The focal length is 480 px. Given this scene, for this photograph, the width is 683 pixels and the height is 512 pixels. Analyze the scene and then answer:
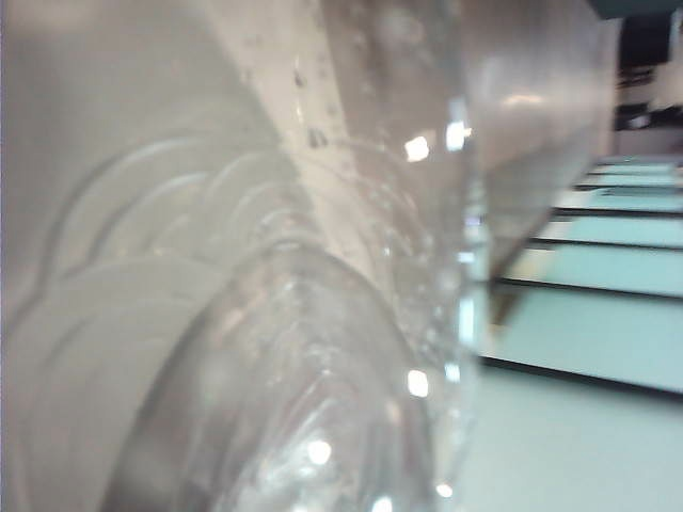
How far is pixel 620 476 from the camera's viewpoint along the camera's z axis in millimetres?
1404

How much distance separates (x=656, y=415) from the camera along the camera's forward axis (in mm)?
1654

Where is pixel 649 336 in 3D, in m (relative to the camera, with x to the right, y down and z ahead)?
(1.342, 0.365, 2.169)

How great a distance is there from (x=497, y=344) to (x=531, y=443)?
66.0 cm

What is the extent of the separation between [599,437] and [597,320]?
2.964 feet

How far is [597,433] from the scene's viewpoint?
158.5cm

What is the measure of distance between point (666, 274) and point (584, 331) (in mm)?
934

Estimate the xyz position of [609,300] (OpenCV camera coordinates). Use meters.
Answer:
(1.367, 0.239, 2.543)

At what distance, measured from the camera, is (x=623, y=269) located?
2923 mm

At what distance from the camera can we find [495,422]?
167.1cm

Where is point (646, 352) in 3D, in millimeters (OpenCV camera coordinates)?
(1259, 414, 2056)

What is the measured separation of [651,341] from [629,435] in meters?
0.73

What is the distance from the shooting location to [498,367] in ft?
6.48

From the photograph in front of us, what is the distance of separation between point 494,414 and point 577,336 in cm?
74.6

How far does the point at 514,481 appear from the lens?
4.681 feet

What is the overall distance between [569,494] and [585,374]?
0.68 metres

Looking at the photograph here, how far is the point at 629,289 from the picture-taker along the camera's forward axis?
2.65m

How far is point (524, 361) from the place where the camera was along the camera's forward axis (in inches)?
80.97
